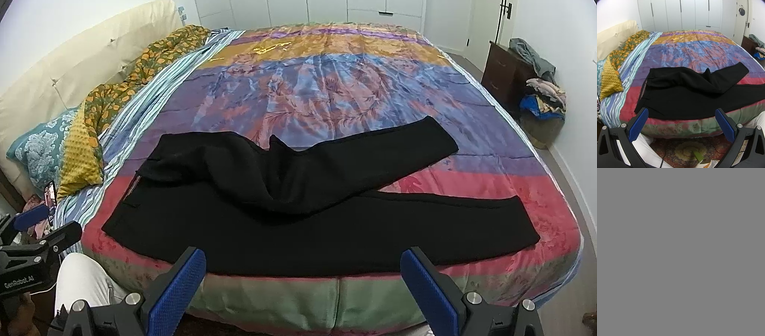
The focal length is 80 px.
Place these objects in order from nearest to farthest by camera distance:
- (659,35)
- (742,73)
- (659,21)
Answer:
(742,73) < (659,35) < (659,21)

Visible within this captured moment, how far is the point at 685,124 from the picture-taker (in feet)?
0.99

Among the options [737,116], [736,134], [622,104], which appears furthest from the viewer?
[622,104]

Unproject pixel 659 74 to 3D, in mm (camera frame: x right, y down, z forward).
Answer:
(-140, -59, 504)

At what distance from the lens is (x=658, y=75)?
1.647 feet

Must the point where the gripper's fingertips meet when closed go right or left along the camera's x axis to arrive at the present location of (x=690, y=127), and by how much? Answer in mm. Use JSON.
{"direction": "right", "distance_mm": 40}

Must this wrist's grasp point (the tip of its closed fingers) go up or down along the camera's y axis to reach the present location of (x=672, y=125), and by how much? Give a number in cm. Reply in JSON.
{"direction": "down", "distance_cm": 14.0}

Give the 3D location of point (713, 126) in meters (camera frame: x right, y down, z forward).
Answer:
(0.140, 0.183, 0.291)

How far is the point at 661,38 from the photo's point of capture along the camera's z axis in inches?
41.62

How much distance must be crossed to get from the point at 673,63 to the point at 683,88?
0.27m

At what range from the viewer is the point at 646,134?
327 mm

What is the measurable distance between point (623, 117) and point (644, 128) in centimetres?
14.2

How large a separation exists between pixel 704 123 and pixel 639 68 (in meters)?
0.60

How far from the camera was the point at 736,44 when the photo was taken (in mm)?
871

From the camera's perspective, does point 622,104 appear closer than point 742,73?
Yes

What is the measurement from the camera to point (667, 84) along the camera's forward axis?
1.446 feet

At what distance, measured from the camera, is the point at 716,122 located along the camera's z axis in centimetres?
29.1

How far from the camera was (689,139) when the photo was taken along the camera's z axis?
0.61m

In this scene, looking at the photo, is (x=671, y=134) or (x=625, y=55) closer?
(x=671, y=134)

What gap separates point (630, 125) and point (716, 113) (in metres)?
0.12

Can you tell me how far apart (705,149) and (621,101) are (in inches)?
30.97

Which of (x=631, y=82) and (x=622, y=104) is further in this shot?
(x=631, y=82)

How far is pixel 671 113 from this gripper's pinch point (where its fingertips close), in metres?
0.22

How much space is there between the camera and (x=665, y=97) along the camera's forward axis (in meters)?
0.40

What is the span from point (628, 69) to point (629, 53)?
9.28 inches

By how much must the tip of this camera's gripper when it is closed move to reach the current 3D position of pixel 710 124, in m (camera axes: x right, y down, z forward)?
(0.127, 0.133, 0.162)

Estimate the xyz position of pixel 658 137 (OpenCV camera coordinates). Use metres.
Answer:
(-0.114, 0.275, 0.333)
